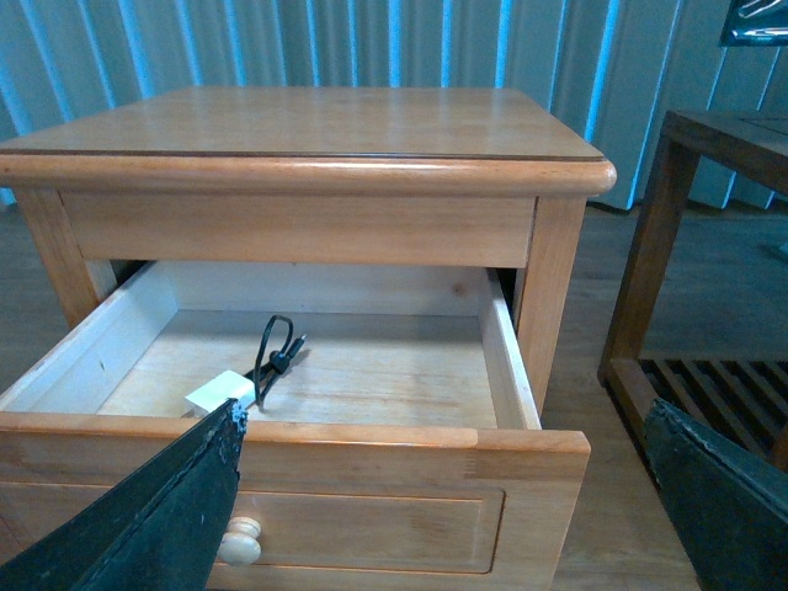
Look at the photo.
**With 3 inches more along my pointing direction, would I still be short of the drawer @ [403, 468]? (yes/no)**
Yes.

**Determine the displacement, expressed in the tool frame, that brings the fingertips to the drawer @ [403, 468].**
Left 0.2 inches / down 5.2 inches / forward 3.9 inches.

